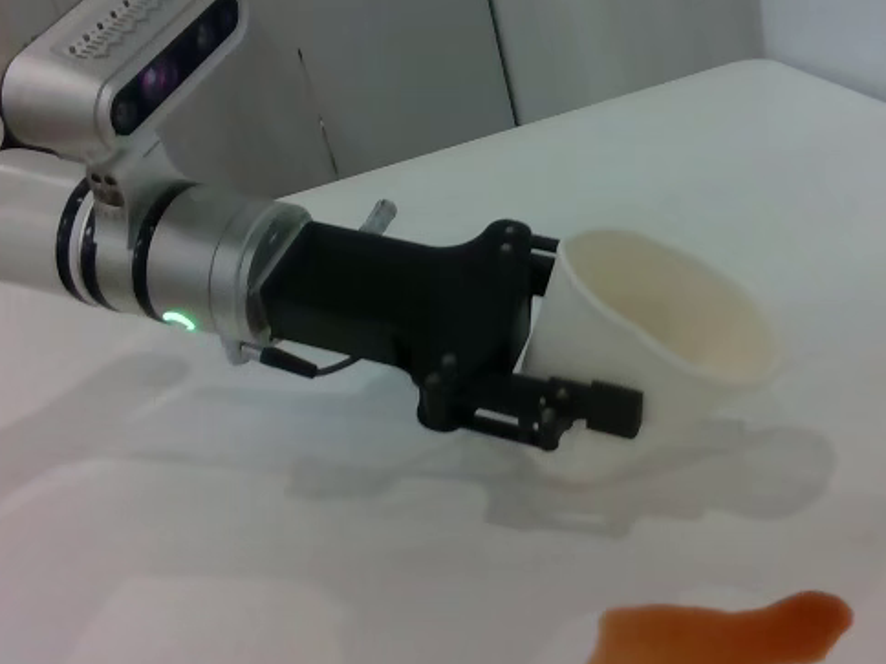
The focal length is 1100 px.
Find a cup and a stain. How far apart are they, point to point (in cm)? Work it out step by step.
Cup: pixel (625, 324), depth ≈ 37.6 cm
Stain: pixel (658, 652), depth ≈ 35.8 cm
Offset across the image ≈ 10.4 cm
Depth offset = 37.6 − 35.8 = 1.8 cm
Total distance = √(offset across the image² + depth offset²) = √(10.4² + 1.8²) = 10.6 cm
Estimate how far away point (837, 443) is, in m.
0.44
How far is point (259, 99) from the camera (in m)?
1.60
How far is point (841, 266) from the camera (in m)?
0.56
